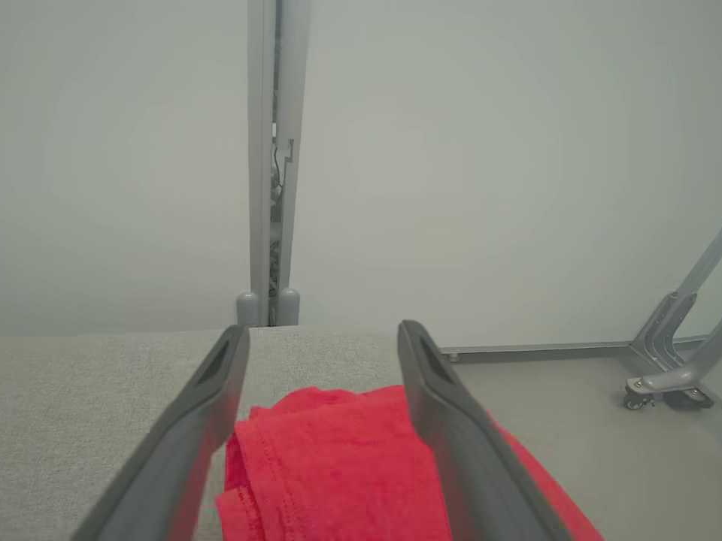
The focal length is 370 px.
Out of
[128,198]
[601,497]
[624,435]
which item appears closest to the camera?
[128,198]

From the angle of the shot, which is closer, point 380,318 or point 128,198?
point 128,198

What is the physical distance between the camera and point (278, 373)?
1.065 ft

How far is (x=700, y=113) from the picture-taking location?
65.5cm

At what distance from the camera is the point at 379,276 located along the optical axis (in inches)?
26.74

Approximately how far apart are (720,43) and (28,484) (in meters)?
0.971

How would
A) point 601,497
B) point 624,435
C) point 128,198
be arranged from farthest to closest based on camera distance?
point 624,435 > point 601,497 > point 128,198

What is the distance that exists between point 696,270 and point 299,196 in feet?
2.674

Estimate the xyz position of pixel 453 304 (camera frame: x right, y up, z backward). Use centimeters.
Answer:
(17.8, -6.9, -74.9)

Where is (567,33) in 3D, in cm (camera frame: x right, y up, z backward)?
(28.0, 32.3, -55.5)

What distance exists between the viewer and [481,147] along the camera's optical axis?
608mm

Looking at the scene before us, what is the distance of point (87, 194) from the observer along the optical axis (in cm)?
47.6

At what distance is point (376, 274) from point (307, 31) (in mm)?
377

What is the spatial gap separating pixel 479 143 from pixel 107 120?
526 millimetres

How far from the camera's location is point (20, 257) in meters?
0.481

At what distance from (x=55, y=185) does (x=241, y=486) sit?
19.86 inches

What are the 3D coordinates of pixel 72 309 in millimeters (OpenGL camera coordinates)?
(-464, -61, -538)

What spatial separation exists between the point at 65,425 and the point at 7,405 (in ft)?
0.189

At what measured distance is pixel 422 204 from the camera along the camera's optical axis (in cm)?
63.3

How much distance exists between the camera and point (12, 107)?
411 millimetres

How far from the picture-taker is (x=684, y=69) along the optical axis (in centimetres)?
61.4

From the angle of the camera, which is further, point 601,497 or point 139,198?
point 601,497

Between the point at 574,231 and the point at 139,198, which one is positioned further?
the point at 574,231
